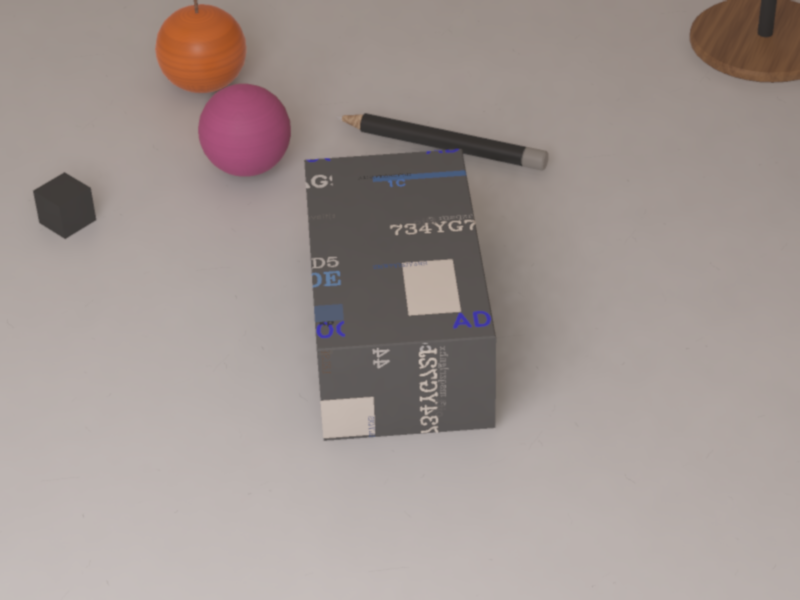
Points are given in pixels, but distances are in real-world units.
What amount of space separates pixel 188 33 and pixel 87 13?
0.151 meters

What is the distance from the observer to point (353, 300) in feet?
3.106

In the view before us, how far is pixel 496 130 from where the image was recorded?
46.23 inches

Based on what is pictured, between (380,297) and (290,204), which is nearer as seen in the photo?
(380,297)

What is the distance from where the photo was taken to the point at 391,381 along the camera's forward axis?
3.070ft

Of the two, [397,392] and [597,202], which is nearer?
[397,392]

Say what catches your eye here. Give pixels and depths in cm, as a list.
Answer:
- marker (448, 140): 115.0 cm
- block (64, 205): 108.6 cm

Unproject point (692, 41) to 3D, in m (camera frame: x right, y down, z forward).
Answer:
(0.199, -0.176, 1.237)

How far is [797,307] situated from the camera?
3.388 ft

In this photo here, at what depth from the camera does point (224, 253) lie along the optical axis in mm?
1085

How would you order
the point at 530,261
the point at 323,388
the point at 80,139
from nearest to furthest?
the point at 323,388, the point at 530,261, the point at 80,139

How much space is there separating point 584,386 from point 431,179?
0.481ft

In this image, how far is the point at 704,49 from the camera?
122.6 cm

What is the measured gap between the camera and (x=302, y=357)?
101.2cm

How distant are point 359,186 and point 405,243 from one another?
59 mm

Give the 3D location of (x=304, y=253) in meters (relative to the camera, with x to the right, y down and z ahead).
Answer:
(-0.057, -0.028, 1.082)

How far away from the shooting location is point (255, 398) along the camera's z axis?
0.987 metres

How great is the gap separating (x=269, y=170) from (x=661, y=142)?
0.821 ft
